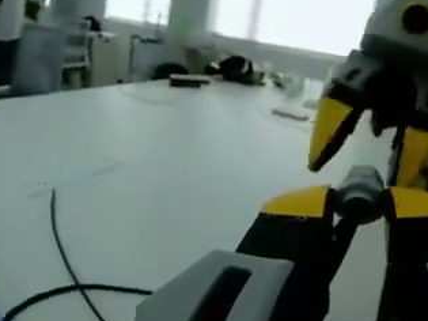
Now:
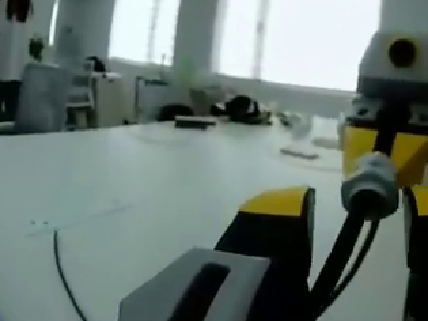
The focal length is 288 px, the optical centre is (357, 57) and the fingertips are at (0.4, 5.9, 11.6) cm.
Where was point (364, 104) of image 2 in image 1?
[357, 64]
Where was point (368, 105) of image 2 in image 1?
[363, 66]
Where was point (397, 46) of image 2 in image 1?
[412, 13]
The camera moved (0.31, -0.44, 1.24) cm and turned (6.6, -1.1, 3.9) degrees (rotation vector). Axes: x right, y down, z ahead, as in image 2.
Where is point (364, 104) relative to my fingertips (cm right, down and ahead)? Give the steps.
Same point in image 1: (357, 64)
Lens distortion: small
With the camera's turn undone = (357, 64) rotated by (-6.6, 1.1, -3.9) degrees = (364, 97)
Parallax in y = 97 - 104 = -7 px, too small to triangulate
Depth by eye ≈ 23.6 cm
Right of the camera = (x - centre x) * depth / focal length = (364 - 357) * 23.6 / 288 = 0.6 cm
Down from the camera = (y - centre y) * depth / focal length = (104 - 57) * 23.6 / 288 = 3.9 cm
From the fingertips = (right, down, depth) - fingertips = (0.6, 3.9, 23.6) - (0.4, 5.9, 11.6) = (0.2, -2.0, 12.0) cm
Between the fingers? no
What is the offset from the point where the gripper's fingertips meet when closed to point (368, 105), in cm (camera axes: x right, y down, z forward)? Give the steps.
Same point in image 1: (363, 66)
Lens distortion: small
With the camera's turn undone = (363, 66) rotated by (-6.6, 1.1, -3.9) degrees = (370, 99)
Parallax in y = 99 - 105 = -6 px, too small to triangulate
Depth by eye ≈ 23.4 cm
Right of the camera = (x - centre x) * depth / focal length = (368 - 357) * 23.4 / 288 = 0.9 cm
Down from the camera = (y - centre y) * depth / focal length = (105 - 57) * 23.4 / 288 = 3.9 cm
From the fingertips = (right, down, depth) - fingertips = (0.9, 3.9, 23.4) - (0.4, 5.9, 11.6) = (0.5, -2.0, 11.8) cm
Between the fingers? no
